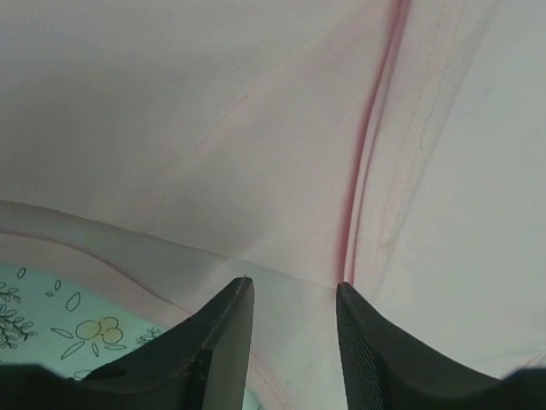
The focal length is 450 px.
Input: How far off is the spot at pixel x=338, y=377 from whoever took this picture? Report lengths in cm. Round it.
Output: 23 centimetres.
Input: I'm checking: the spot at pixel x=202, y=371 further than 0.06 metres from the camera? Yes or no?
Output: Yes.
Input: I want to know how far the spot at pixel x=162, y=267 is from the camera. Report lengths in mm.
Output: 176 millimetres.
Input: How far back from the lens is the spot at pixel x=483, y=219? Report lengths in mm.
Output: 218 millimetres.
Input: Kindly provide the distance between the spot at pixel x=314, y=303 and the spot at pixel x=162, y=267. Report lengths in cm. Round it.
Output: 7 centimetres.
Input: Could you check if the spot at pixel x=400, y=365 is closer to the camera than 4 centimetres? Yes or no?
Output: No.
